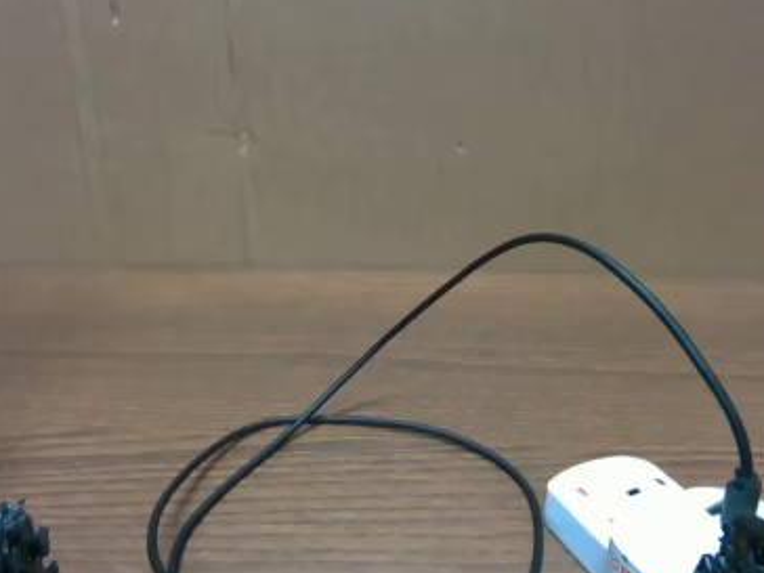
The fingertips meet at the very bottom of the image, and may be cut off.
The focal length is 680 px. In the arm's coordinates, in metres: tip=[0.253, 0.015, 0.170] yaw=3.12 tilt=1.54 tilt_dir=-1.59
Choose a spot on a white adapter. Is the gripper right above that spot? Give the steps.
White adapter: at (634, 523)
Going straight down, the gripper lands: below the image
Gap right in the image ~ 0.098 m
Gap up in the image ~ 0.137 m
Image right, in the arm's axes = (cos(yaw), sin(yaw)) = (cos(3.12), sin(3.12)) = (-1.000, 0.022)
Image up, in the arm's axes = (-sin(yaw), cos(yaw)) = (-0.022, -1.000)
Move = gap right * image right + gap up * image up = 0.098 * (-1.000, 0.022) + 0.137 * (-0.022, -1.000) = (-0.101, -0.135) m
Target = tip + move = (0.253, 0.015) + (-0.101, -0.135) = (0.152, -0.120) m
Length of the move = sqrt((-0.101)**2 + (-0.135)**2) = 0.169 m
Lined up (within 0.02 m)? 0.169 >= 0.02, so no
